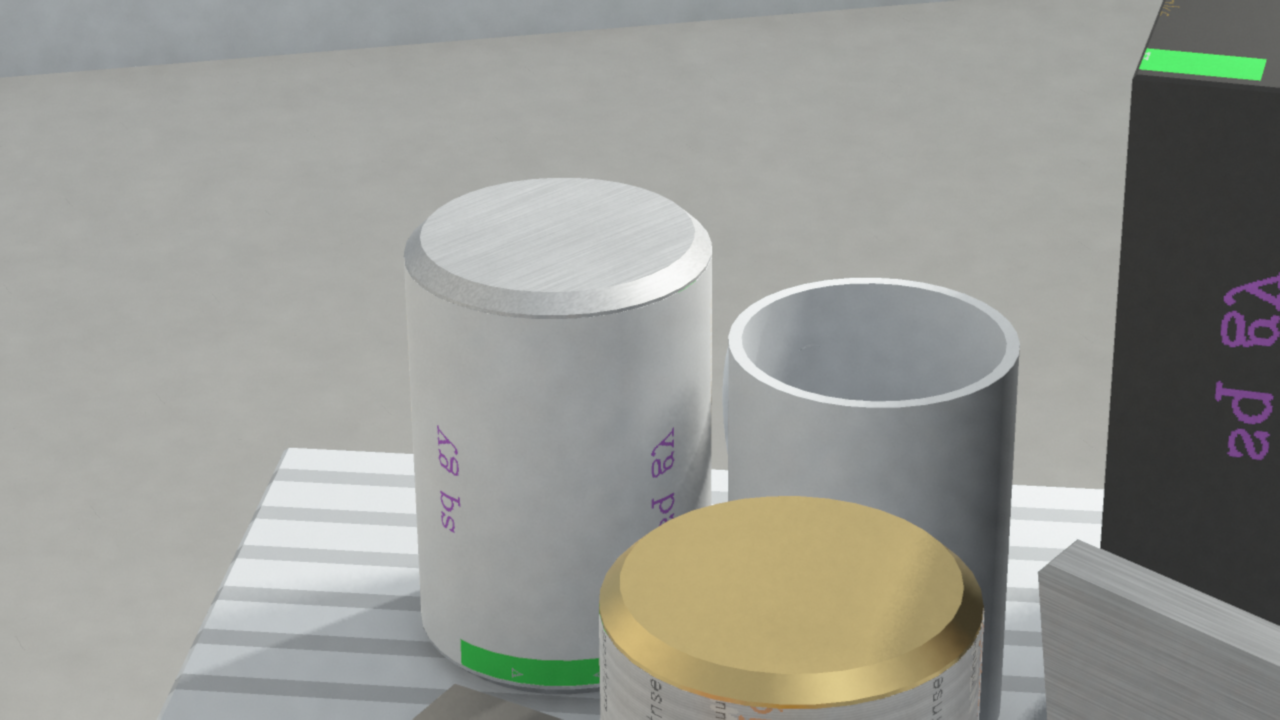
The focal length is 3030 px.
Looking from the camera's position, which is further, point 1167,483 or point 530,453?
point 530,453

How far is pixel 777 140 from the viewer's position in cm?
342.3

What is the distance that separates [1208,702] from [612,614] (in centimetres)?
22.9

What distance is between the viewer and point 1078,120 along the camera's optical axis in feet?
11.377

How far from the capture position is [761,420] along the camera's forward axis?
0.687 meters

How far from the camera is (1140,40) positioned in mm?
3693

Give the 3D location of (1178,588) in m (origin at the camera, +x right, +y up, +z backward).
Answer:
(0.064, -0.027, -0.363)

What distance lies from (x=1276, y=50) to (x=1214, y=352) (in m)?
0.059

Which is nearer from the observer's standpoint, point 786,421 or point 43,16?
point 786,421

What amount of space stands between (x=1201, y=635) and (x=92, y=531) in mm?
2363

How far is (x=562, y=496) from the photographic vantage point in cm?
71.7

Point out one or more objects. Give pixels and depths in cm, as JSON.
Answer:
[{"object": "can", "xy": [551, 412], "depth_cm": 70.7}]

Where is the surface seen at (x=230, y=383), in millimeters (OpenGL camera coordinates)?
(-392, -23, -2901)

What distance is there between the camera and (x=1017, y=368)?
27.31 inches

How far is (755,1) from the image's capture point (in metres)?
3.769

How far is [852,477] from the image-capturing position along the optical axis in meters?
0.679

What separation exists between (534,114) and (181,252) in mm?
516

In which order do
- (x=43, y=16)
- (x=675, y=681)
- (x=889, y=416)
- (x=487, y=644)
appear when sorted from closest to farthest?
(x=675, y=681), (x=889, y=416), (x=487, y=644), (x=43, y=16)
